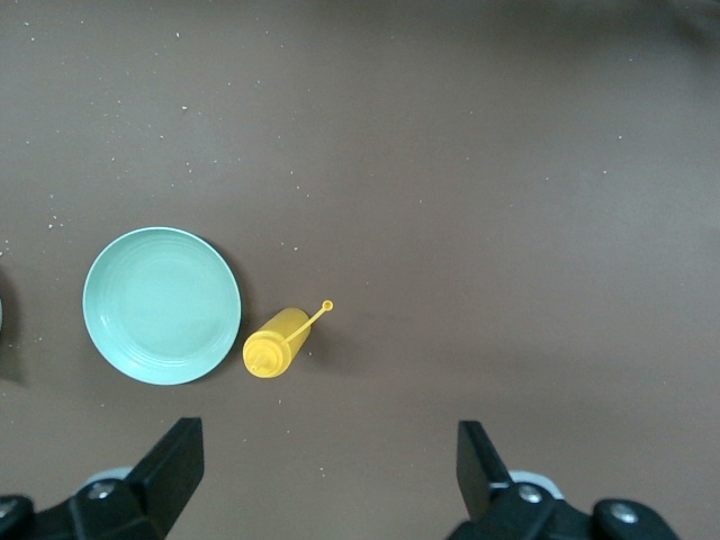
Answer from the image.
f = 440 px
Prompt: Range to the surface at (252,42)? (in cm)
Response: 53.2

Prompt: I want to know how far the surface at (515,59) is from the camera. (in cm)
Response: 53.0

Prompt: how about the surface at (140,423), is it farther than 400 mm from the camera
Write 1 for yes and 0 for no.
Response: 1

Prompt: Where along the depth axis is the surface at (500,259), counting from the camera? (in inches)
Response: 21.7

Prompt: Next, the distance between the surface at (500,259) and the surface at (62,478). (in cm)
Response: 65.3

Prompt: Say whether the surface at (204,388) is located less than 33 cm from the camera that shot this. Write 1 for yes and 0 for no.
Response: 0

